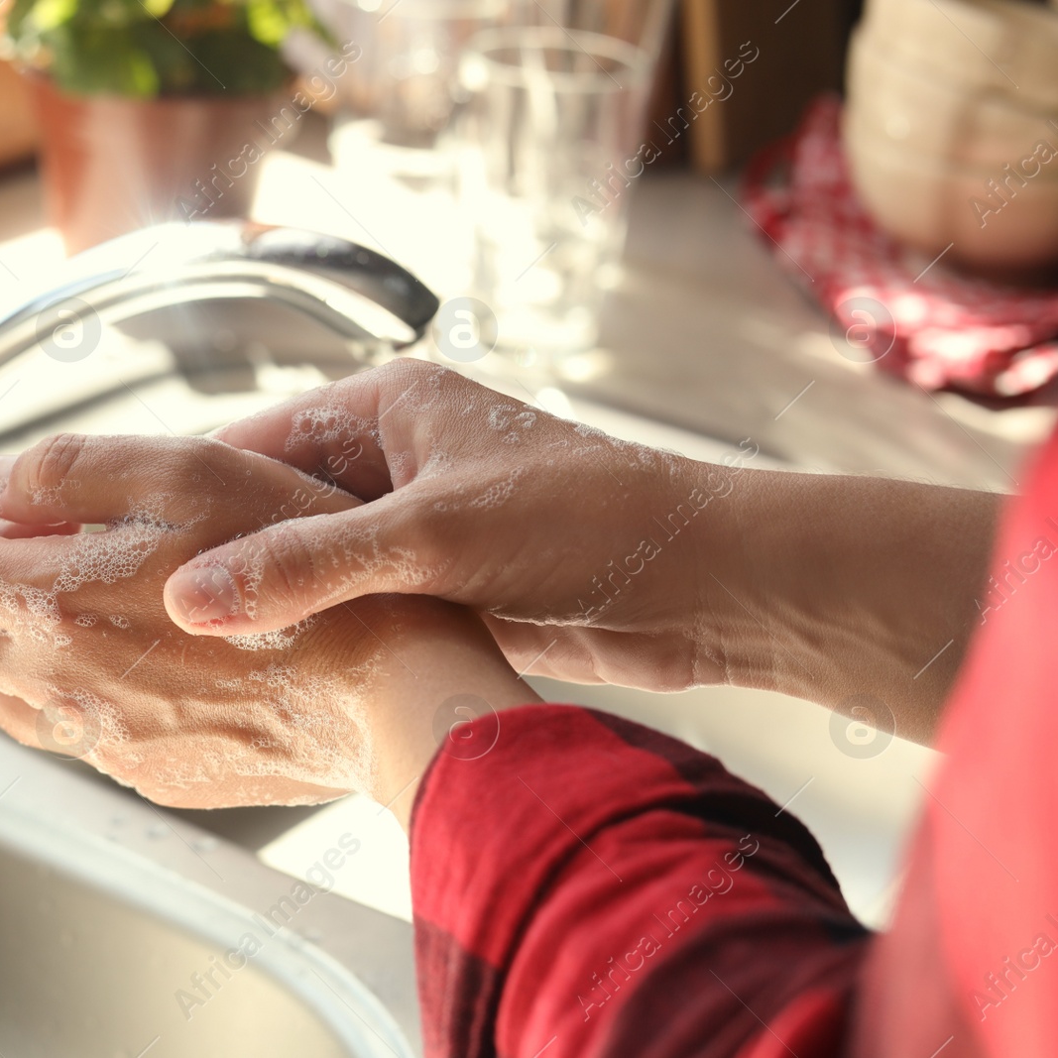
How far away does the surface at 947,562 sit from the point where this was shot (mm)? Use a full sentence.

From where the picture was taken, the surface at 947,562 is about 489 mm away.

Tell me how far into the scene the faucet spout at 93,293 sits, measured from the camera. (Unit: mm) Use a full sentence.

The faucet spout at 93,293 lies at roughly 551 mm from the camera.

Is the camera more than 1000 mm away from the clear glass tumbler at 549,176? Return a boolean.

False

Which is more close to camera, the surface at 860,546 or the surface at 185,185? Use a full sentence.

Between the surface at 185,185 and the surface at 860,546, the nearer to the camera turns out to be the surface at 860,546.

Give the depth of the surface at 247,787 relative to the camera. (Unit: mm) Use a full sentence.

The z-distance from the camera to the surface at 247,787 is 529 mm.

